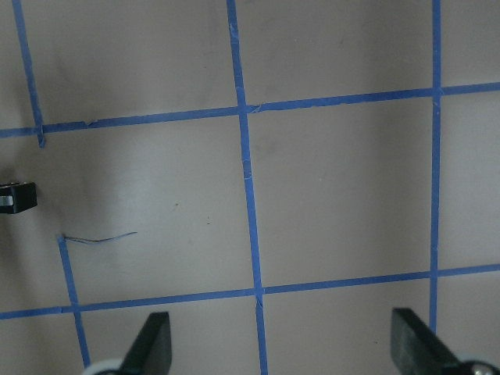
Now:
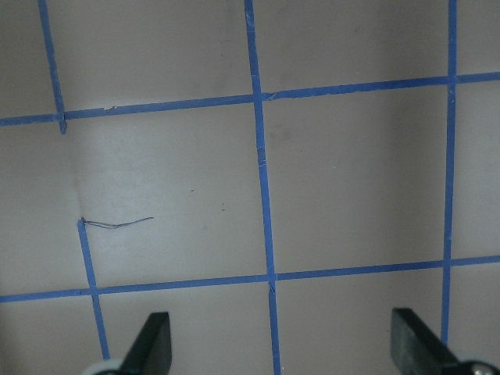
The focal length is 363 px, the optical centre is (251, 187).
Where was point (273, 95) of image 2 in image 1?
[258, 108]
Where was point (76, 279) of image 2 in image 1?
[57, 296]
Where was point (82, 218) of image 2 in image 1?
[63, 234]
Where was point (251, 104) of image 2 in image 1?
[237, 116]
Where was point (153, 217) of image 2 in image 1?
[136, 232]
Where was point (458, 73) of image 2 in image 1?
[442, 85]
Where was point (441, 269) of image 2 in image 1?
[428, 280]
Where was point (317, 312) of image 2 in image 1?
[305, 325]
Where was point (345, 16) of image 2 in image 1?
[330, 27]
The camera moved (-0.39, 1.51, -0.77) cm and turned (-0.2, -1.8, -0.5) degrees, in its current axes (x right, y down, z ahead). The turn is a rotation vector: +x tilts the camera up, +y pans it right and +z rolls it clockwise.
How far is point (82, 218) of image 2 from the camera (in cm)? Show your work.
Same point in image 1: (63, 234)
Lens distortion: small
With the camera's turn undone = (63, 234) rotated by (0.2, 1.8, 0.5) degrees = (77, 230)
Disparity in y = 230 - 218 = 12 px
Pixels from centre = 230 - 187 = 43 px
Depth = (focal length * move down - pixels from centre * move ahead) / disparity = (363 * 1.51 - 43 * (-0.77)) / 12 = (548.13 - (-33.11)) / 12 = 581.24 / 12 = 48.4 cm
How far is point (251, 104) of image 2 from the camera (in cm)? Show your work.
Same point in image 1: (237, 116)
Lens distortion: small
With the camera's turn undone = (237, 116) rotated by (0.2, 1.8, 0.5) degrees = (249, 115)
Disparity in y = 115 - 104 = 11 px
Pixels from centre = 115 - 187 = -72 px
Depth = (focal length * move down - pixels from centre * move ahead) / disparity = (363 * 1.51 - (-72) * (-0.77)) / 11 = (548.13 - 55.44) / 11 = 492.69 / 11 = 44.8 cm
